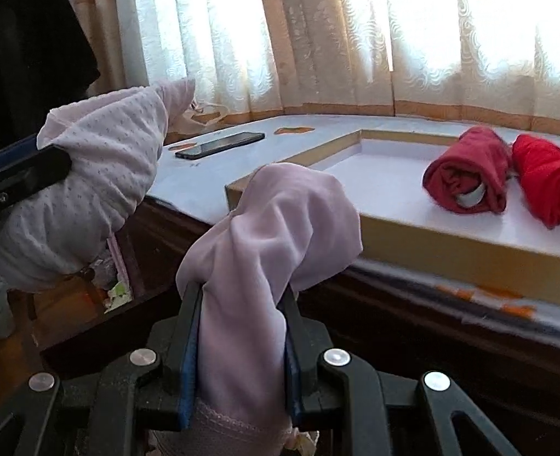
<question>How far would I have to move to get from point (x=84, y=13) to point (x=405, y=312) in a straight line, in millimetres? Roughly is fine.</question>
<answer>Approx. 1778 millimetres.</answer>
<question>depth of point (x=344, y=103) relative to point (x=393, y=156), how much more
Use millimetres. Roughly is fine.</question>
<answer>Approx. 357 millimetres.</answer>
<question>I need to know which of point (x=405, y=312) and point (x=257, y=40) is farther from the camera.</question>
<answer>Point (x=257, y=40).</answer>
<question>How far into the scene is point (x=244, y=36), counting from the camera, in millimetres? Roughly is fine.</question>
<answer>Approx. 820 millimetres.</answer>
<question>distance camera point (x=84, y=13)
Use millimetres. Roughly is fine.</question>
<answer>Approx. 1180 millimetres.</answer>
<question>What's the depth of point (x=244, y=82) in this frame, in millimetres? Roughly is fine.</question>
<answer>Approx. 890 millimetres.</answer>
<question>What is the true 3D distance from point (x=244, y=36) to point (x=244, y=82), in millimetres? Roughly is fine.</question>
<answer>Approx. 135 millimetres.</answer>
